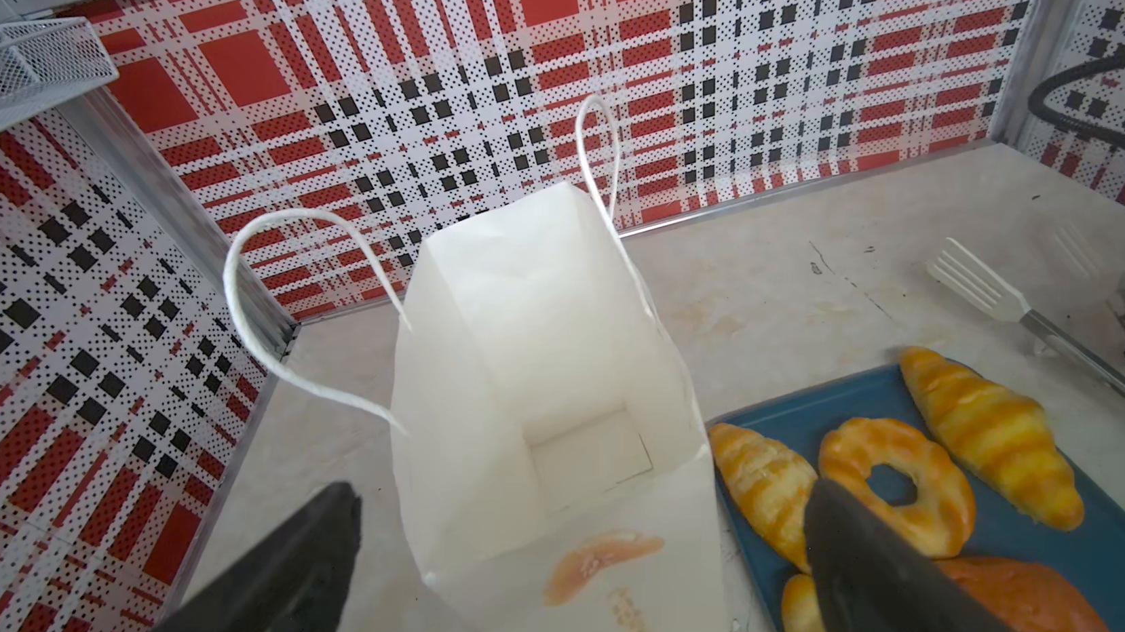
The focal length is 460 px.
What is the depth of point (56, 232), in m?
0.46
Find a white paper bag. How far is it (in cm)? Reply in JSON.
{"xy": [577, 534], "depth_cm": 17.5}
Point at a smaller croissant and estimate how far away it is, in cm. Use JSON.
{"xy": [988, 424], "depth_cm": 35.9}
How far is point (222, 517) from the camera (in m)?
0.49
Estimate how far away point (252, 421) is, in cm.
62.4
